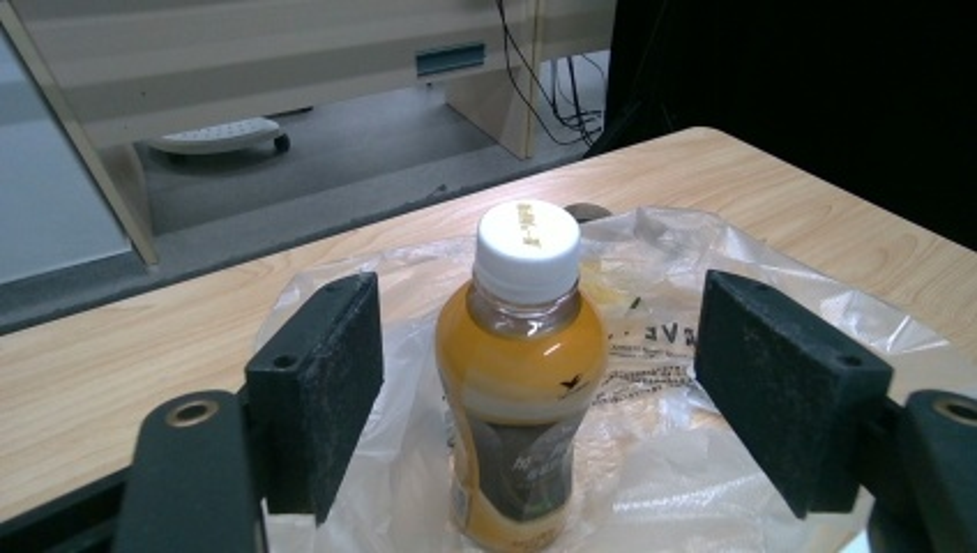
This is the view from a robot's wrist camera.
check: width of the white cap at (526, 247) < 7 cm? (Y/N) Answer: Y
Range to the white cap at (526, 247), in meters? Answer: 0.135 m
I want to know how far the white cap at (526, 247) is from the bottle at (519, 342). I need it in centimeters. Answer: 3.0 cm
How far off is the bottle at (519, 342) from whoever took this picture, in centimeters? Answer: 14.8 cm
